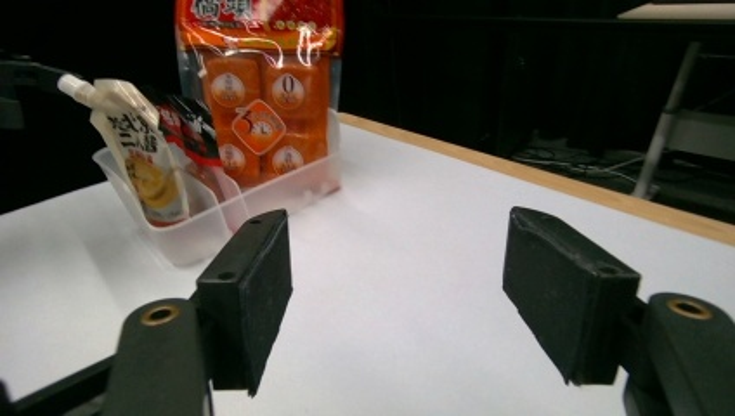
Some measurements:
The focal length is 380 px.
Can you tell how far the point at (591, 397) is from the camera? No need to be exact.
Answer: 9 in
Of the two, the point at (678, 85) and the point at (80, 91), which is closest to the camera?
Answer: the point at (80, 91)
Work out whether the point at (689, 314) or the point at (28, 309) is the more distant one.
Answer: the point at (28, 309)
The point at (689, 314) and the point at (75, 290): distance? No need to be exact.
Answer: 17 in
